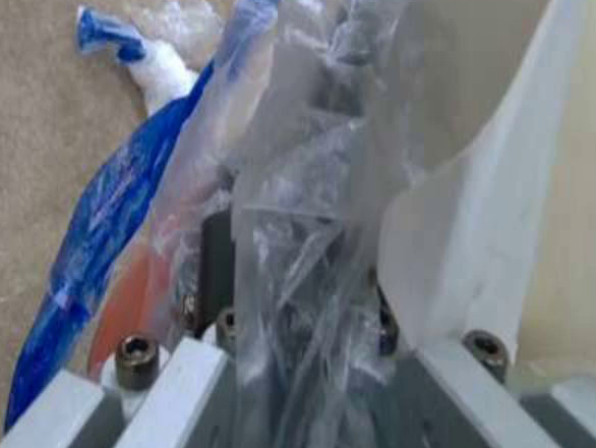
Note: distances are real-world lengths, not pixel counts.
- the point at (x=132, y=381) / the point at (x=527, y=433) distance: 63 mm
- the point at (x=23, y=148) depth from viewpoint: 438 mm
- nearest to cam (the point at (x=527, y=433)|the point at (x=98, y=8)): the point at (x=527, y=433)
- estimated depth of the point at (x=132, y=381): 87 mm
- camera range to the point at (x=123, y=379): 87 mm
- the point at (x=159, y=402) depth estimate: 76 mm
- the point at (x=23, y=148)–the point at (x=26, y=308) distance: 129 mm
